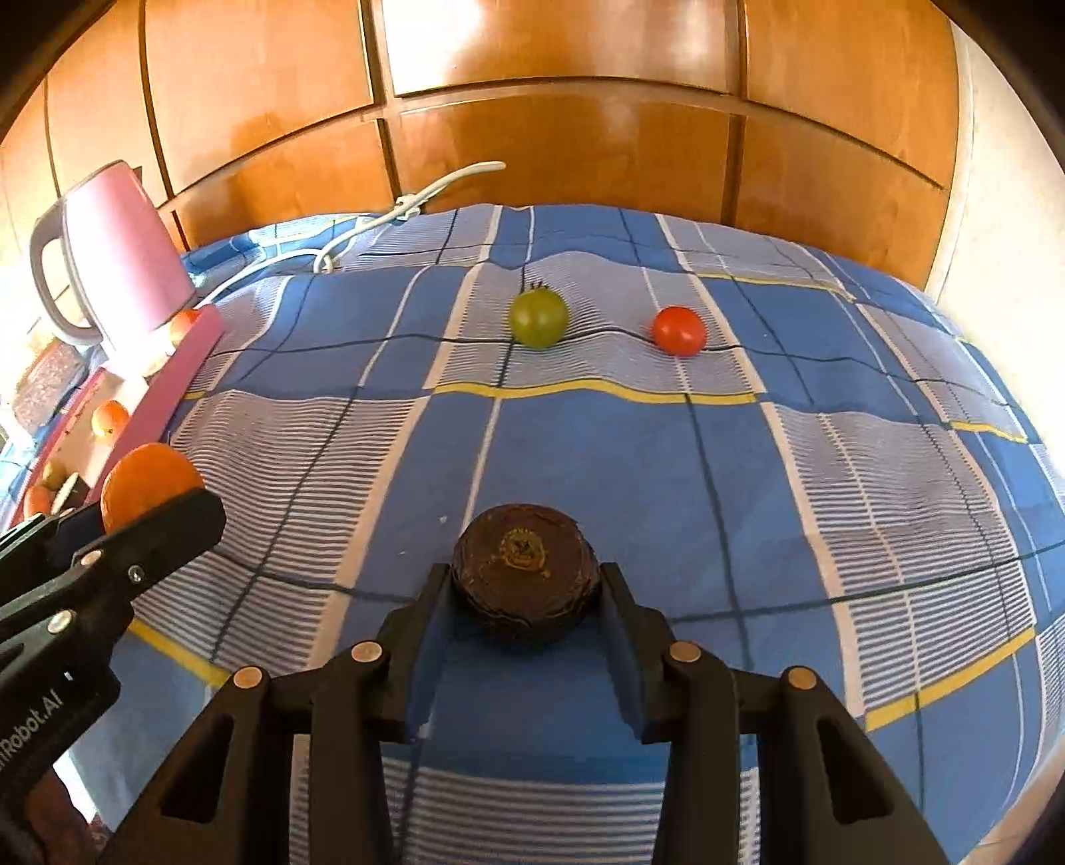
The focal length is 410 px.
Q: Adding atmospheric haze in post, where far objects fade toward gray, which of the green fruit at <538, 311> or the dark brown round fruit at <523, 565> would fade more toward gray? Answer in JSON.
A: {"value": "the green fruit"}
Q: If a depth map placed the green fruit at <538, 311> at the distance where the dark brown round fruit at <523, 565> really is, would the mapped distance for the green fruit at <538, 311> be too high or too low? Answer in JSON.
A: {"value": "too low"}
